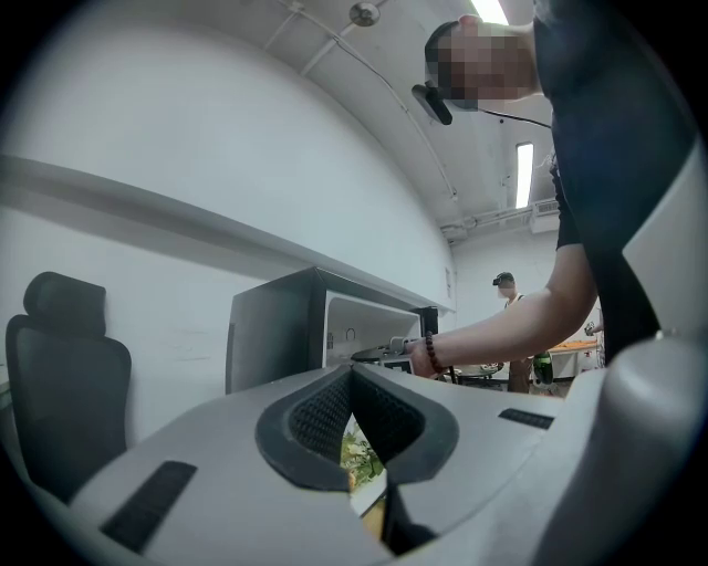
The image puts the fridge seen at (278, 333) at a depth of 0.18 m.
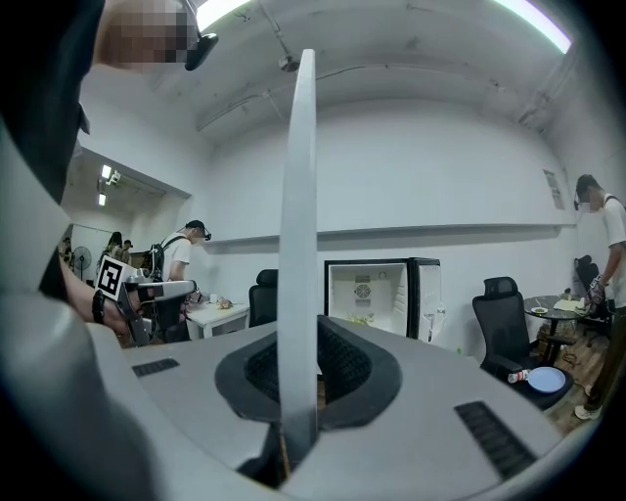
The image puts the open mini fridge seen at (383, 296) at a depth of 0.78 m.
